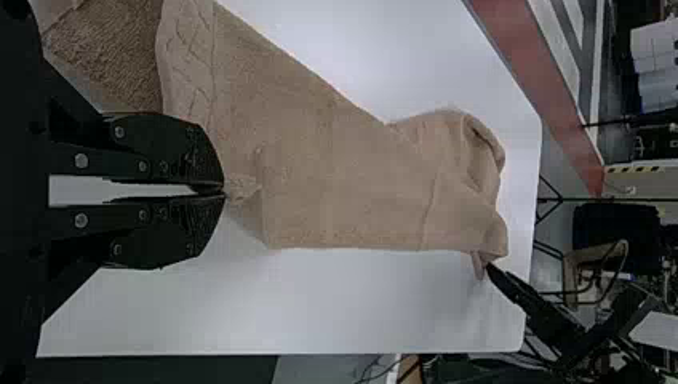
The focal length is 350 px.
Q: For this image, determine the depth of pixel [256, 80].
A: 299 millimeters
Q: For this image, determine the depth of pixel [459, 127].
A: 580 millimeters
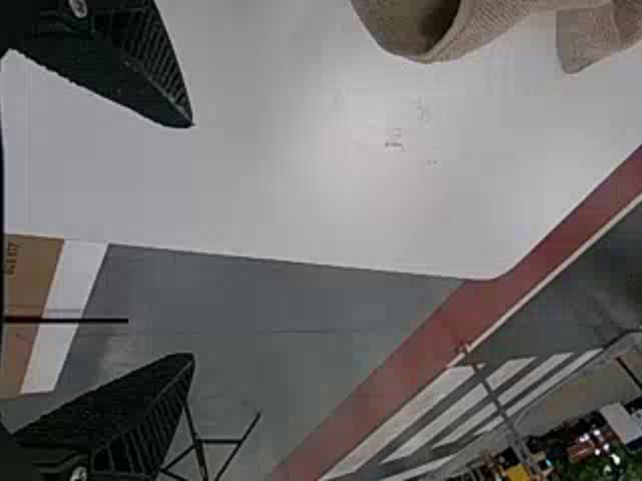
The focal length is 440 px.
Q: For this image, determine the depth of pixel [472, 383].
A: 4111 millimeters
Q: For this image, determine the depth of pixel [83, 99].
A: 239 millimeters
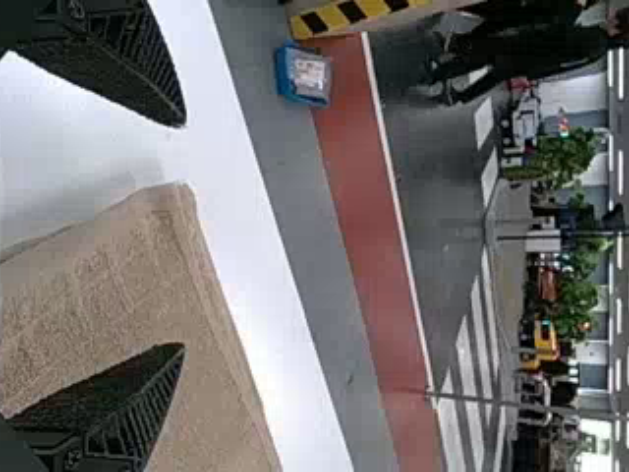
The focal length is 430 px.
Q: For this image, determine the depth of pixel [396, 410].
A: 2899 millimeters
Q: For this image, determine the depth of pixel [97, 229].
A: 288 millimeters
